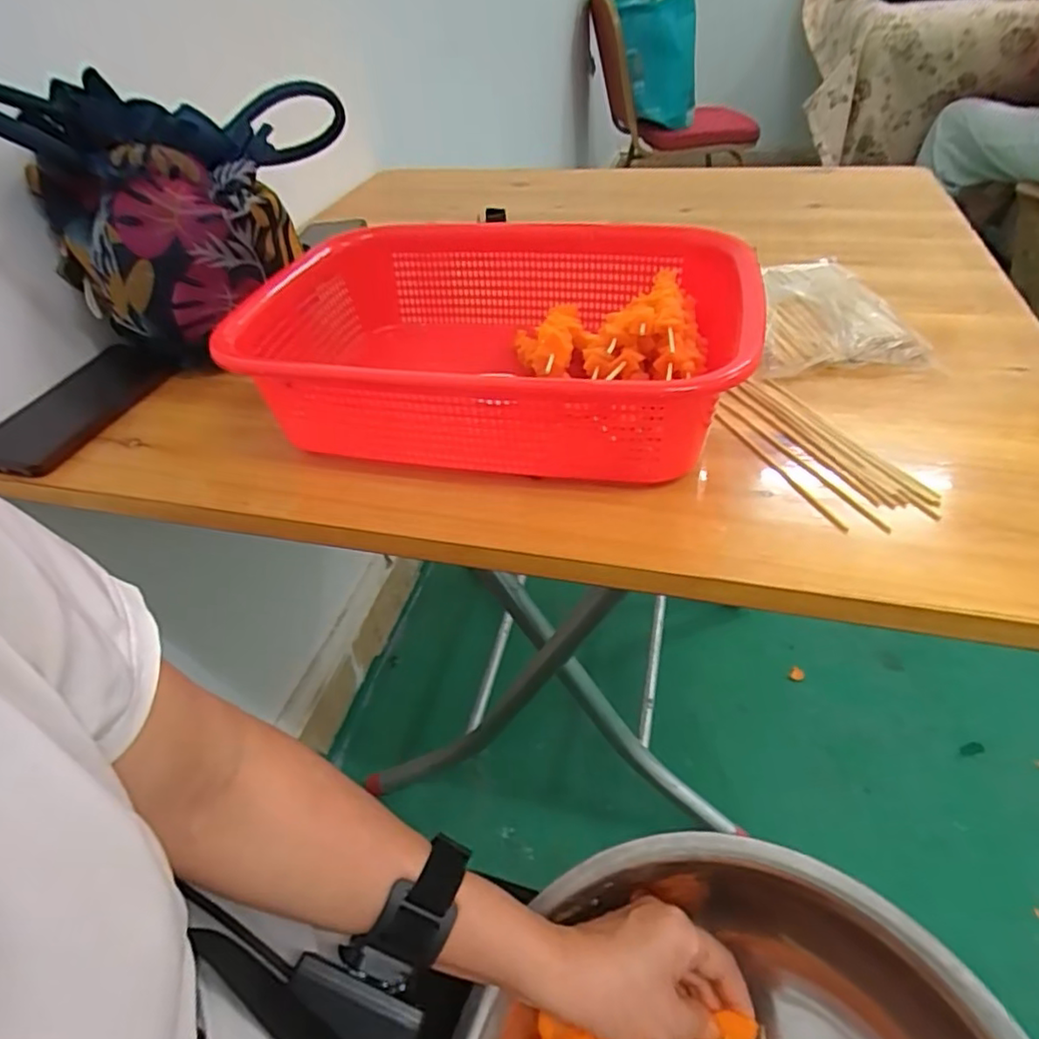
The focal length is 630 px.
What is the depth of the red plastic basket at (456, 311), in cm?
44.3
